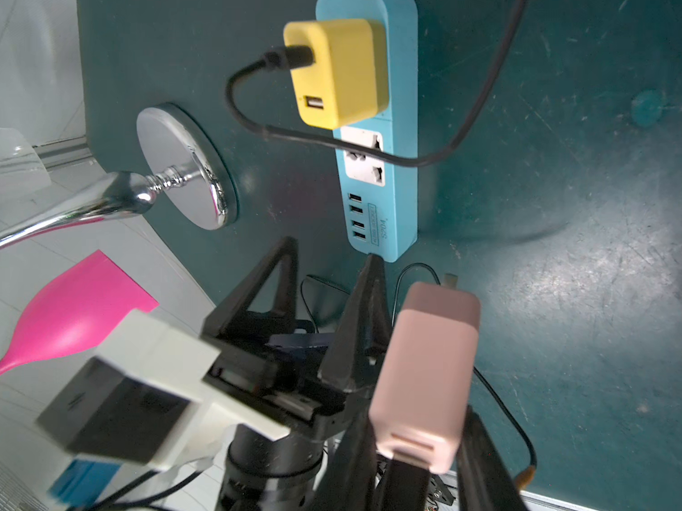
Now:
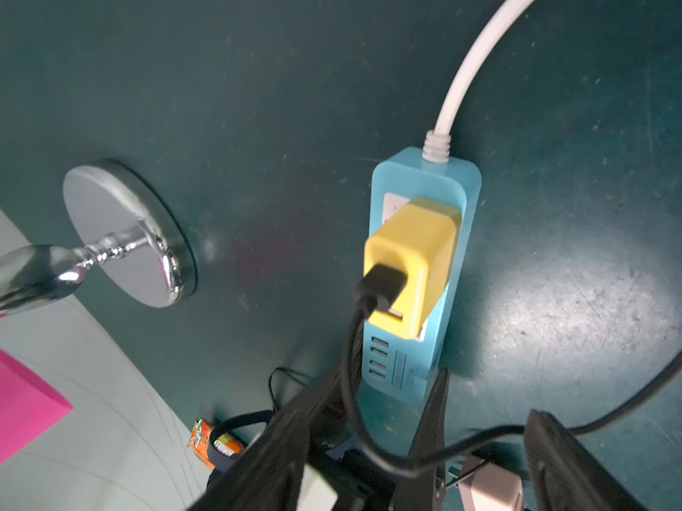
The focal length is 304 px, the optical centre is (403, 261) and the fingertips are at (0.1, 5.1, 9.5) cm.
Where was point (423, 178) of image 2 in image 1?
out of view
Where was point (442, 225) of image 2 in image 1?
[355, 22]
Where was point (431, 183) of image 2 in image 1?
[357, 2]
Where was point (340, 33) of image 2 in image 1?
out of view
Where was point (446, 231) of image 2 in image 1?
[358, 26]
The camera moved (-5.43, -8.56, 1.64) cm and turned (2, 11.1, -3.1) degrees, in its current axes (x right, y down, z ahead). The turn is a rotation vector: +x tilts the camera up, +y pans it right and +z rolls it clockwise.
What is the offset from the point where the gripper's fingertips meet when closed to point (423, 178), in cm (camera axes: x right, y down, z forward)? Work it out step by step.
In image 1: out of view, so can't triangulate
Depth by eye ≈ 13.8 cm
Right of the camera ≈ 0.9 cm
Down from the camera ≈ -3.5 cm
From the fingertips = (right, down, depth) − fingertips = (0.9, -3.5, 13.8) − (0.1, 5.1, 9.5) = (0.8, -8.6, 4.3) cm
Between the fingers? no
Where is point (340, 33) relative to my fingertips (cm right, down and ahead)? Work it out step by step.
In image 1: out of view, so can't triangulate
Depth by eye ≈ 15.8 cm
Right of the camera ≈ -3.3 cm
Down from the camera ≈ -11.0 cm
From the fingertips = (right, down, depth) − fingertips = (-3.3, -11.0, 15.8) − (0.1, 5.1, 9.5) = (-3.4, -16.1, 6.3) cm
Between the fingers? no
